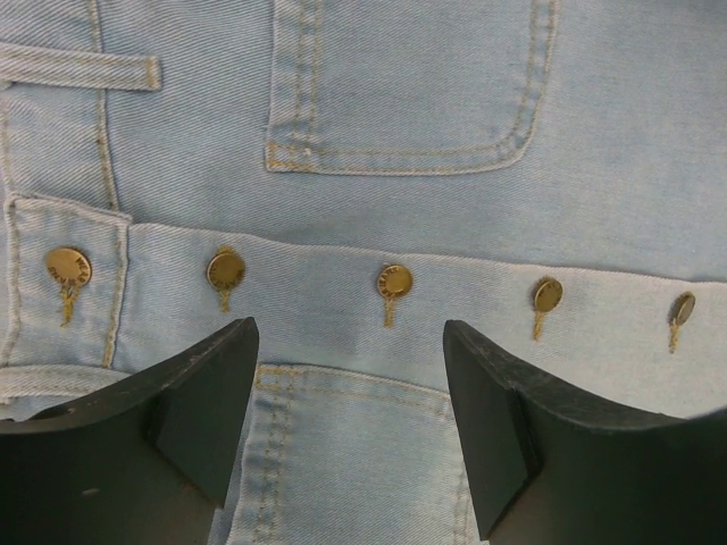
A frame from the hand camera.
depth at pixel (252, 175): 19 centimeters
real distance pixel (658, 388) to pixel (252, 175): 23 centimeters
estimated depth of pixel (350, 397): 21 centimeters
range to pixel (219, 194): 19 centimeters
3D dist pixel (116, 225) to pixel (182, 467): 13 centimeters
depth of pixel (116, 225): 18 centimeters
pixel (658, 388) range from camera: 23 centimeters
estimated depth of pixel (478, 60): 19 centimeters
